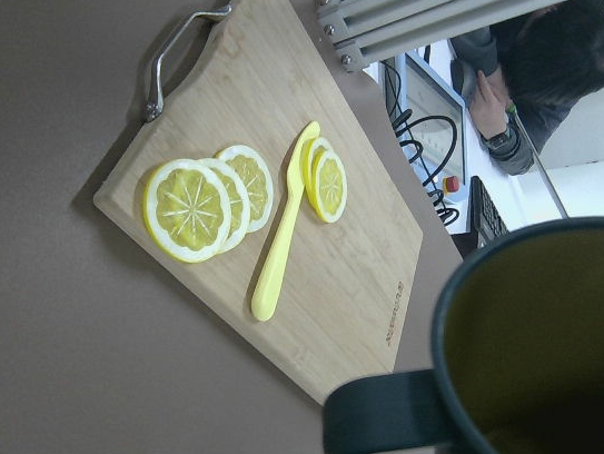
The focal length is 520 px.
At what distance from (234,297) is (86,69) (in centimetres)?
15.5

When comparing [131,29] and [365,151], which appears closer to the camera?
[131,29]

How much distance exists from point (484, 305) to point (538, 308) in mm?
17

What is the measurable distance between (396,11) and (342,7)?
0.049 m

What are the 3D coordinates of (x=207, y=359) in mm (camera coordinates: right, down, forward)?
(-59, 84, 325)

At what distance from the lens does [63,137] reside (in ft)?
0.870

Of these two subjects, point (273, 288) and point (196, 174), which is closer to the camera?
point (196, 174)

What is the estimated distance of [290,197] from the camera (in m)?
0.378

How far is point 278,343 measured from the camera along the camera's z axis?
14.10 inches

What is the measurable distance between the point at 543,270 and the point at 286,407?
0.295 metres

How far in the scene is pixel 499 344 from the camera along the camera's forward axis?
0.140 meters

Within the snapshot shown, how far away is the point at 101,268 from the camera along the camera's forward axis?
27.3 cm

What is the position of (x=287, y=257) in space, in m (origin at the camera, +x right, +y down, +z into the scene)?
(-0.010, 0.022, 0.377)

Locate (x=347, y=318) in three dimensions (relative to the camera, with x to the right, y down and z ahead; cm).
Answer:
(3.9, 7.8, 43.6)

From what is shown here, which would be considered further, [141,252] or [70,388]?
[141,252]

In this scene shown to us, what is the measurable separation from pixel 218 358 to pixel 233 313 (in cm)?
3.3

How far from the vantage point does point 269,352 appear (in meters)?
0.357

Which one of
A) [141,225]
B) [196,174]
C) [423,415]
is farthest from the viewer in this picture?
[196,174]

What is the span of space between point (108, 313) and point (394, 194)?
1.110ft

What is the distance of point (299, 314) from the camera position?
0.381 meters

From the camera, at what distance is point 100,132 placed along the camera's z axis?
0.283 m

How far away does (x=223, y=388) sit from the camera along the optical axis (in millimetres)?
333

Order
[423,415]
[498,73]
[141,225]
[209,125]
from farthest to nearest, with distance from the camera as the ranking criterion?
[498,73], [209,125], [141,225], [423,415]
